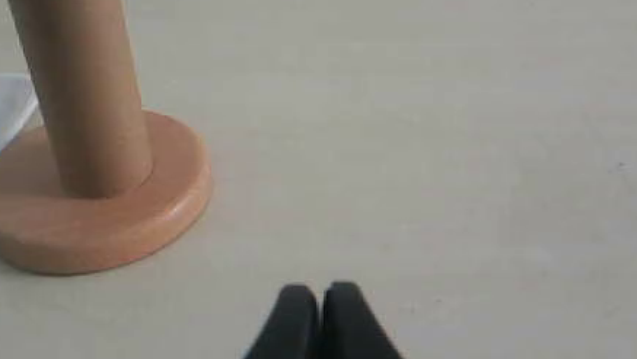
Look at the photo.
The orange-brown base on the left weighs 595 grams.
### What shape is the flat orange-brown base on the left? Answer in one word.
Round

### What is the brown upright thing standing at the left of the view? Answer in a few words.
A cardboard tube

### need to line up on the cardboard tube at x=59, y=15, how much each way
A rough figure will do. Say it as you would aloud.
left: twelve centimetres and up: one centimetre

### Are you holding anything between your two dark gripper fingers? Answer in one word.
No

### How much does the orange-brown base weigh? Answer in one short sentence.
The orange-brown base weighs 595 grams.

